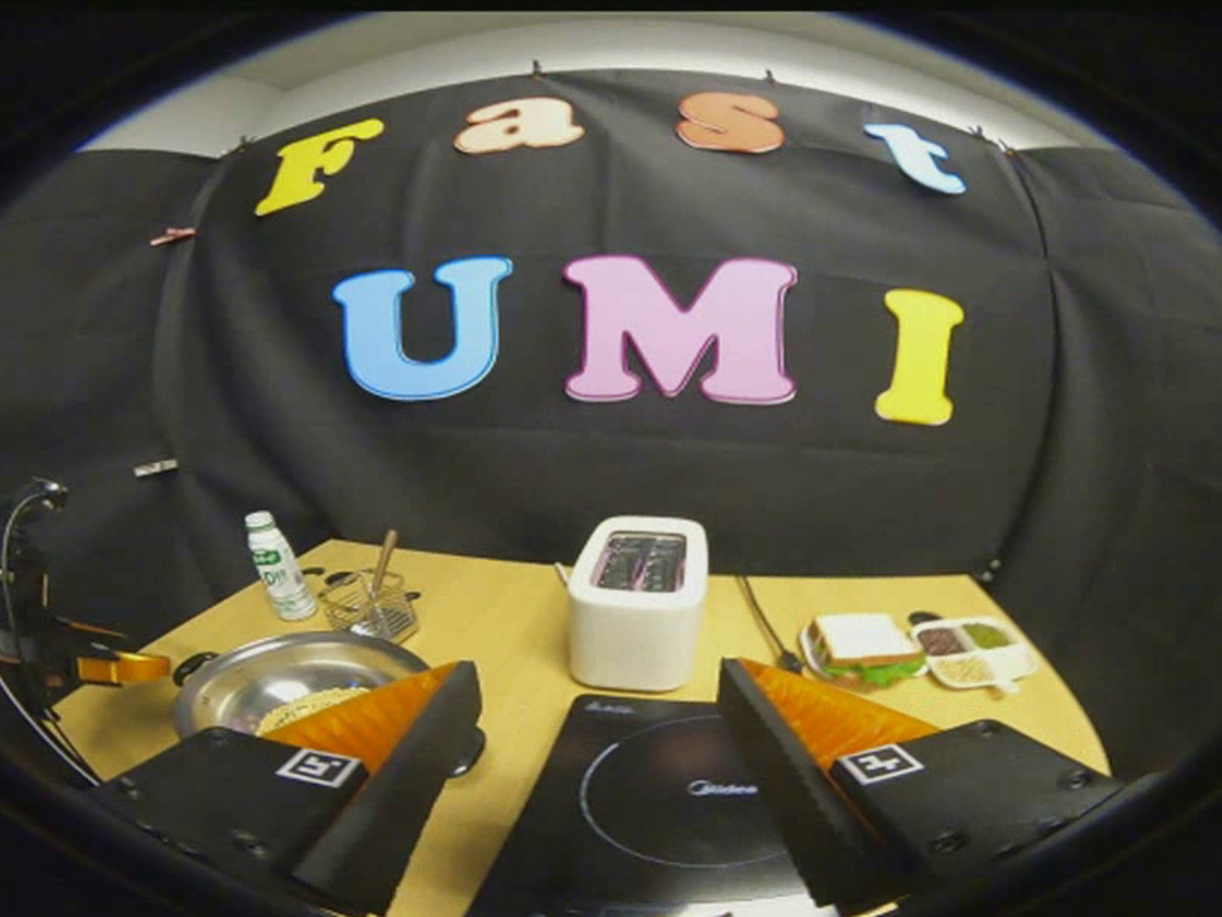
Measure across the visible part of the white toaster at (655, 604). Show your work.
Real span ≈ 11.2 cm
Opposite edges: (572, 601), (704, 606)
Apparent span = √((704 − 572)² + (606 − 601)²) = 132 px
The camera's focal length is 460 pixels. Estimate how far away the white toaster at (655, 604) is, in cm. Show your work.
Distance = focal length × real span ÷ apparent span = 460 × 11.2 ÷ 132 = 39.0 cm
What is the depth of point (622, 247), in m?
0.570
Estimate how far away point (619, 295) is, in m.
0.609
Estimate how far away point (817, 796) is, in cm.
6.4
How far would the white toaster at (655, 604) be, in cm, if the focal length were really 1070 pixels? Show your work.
Distance = focal length × real span ÷ apparent span = 1070 × 11.2 ÷ 132 = 90.8 cm
